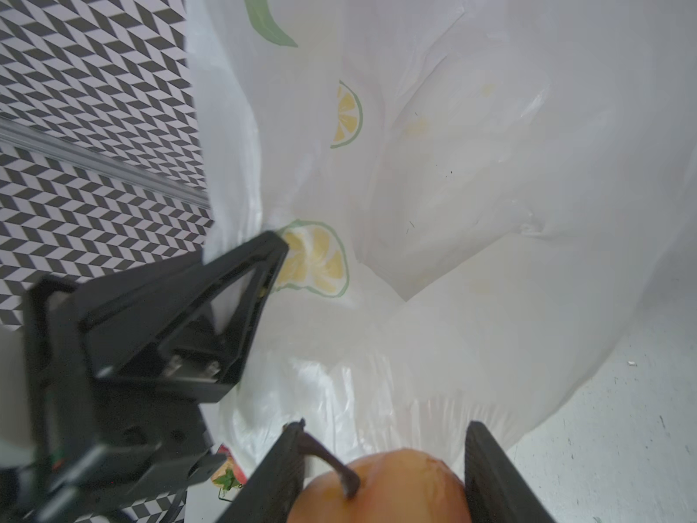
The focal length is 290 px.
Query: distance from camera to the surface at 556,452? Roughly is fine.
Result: 186 mm
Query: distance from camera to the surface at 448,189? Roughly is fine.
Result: 279 mm
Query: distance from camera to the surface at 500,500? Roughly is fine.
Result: 61 mm
